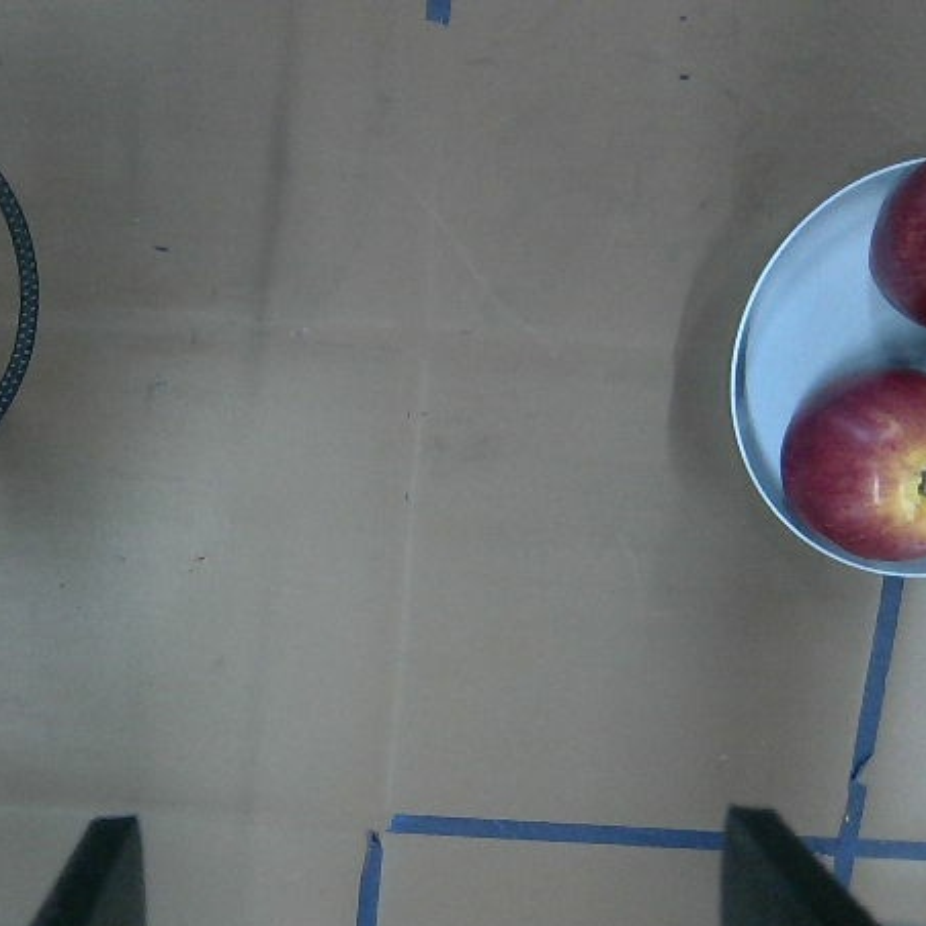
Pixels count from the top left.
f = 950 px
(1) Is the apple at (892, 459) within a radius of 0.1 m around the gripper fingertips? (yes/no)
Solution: no
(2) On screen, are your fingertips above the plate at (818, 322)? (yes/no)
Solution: No.
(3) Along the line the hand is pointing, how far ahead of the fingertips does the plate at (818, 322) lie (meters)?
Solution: That'd be 0.277 m.
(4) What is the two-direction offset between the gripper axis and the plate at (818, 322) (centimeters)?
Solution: You'd move 19.1 cm right and 10.6 cm up.
